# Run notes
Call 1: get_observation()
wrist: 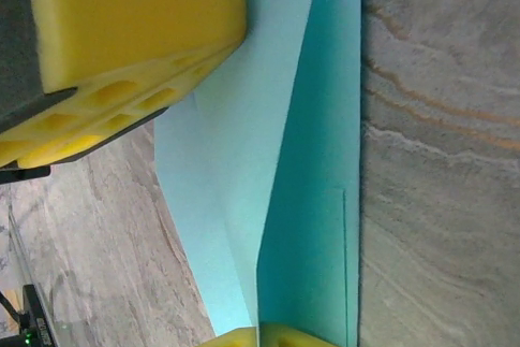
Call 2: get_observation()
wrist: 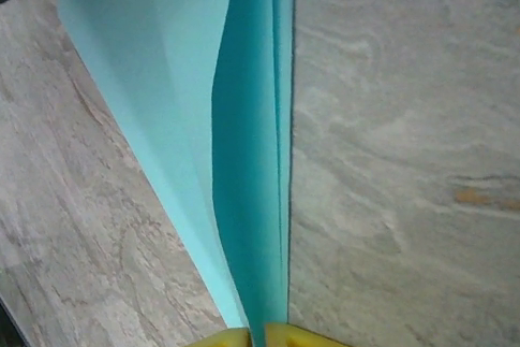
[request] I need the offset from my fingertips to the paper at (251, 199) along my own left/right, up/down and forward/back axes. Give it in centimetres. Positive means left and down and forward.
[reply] (0.2, -3.1, 1.1)
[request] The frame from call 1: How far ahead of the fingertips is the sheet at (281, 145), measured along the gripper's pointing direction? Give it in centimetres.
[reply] 1.4
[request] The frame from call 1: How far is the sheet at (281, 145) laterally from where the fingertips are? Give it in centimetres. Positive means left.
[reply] -0.5
